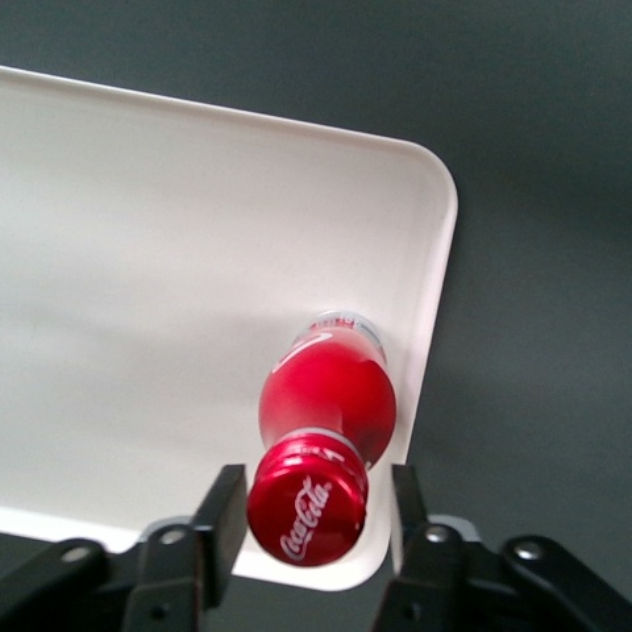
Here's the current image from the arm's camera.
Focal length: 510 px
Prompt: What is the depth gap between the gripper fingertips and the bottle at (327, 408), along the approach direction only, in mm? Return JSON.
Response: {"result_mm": 17}

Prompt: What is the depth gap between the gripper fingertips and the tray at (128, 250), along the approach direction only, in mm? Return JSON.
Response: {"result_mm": 144}

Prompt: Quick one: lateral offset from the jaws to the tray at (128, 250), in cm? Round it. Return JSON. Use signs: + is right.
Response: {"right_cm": -11}

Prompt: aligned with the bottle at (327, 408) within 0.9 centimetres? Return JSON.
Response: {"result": false}

